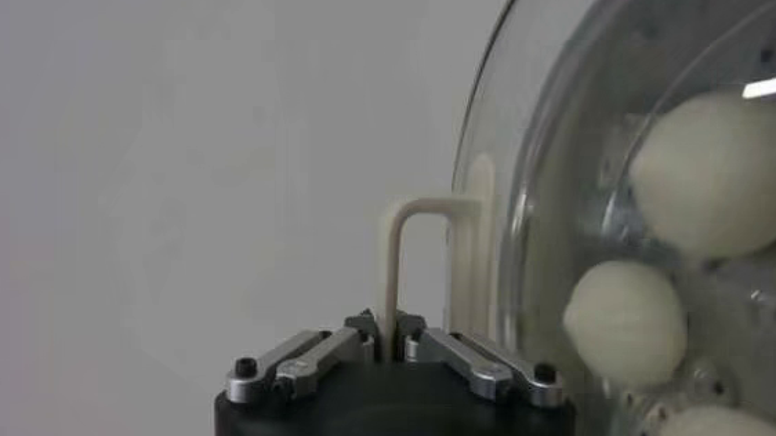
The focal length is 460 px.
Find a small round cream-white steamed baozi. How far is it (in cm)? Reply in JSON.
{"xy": [721, 174], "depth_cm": 19.6}
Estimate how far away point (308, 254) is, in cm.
50.7
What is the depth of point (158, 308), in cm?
50.3
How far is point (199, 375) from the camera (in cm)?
50.6
